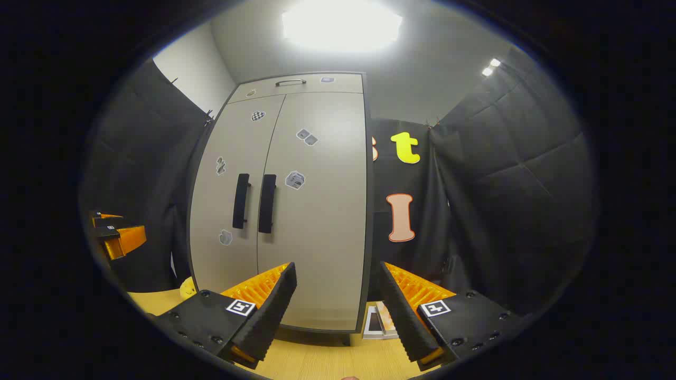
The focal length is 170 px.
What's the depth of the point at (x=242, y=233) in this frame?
It's roughly 34.8 centimetres from the lens.
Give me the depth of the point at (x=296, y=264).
Estimated at 33.3 centimetres.
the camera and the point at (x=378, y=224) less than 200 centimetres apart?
yes
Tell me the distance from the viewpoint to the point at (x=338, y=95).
The point at (x=338, y=95) sits about 44.2 centimetres away.
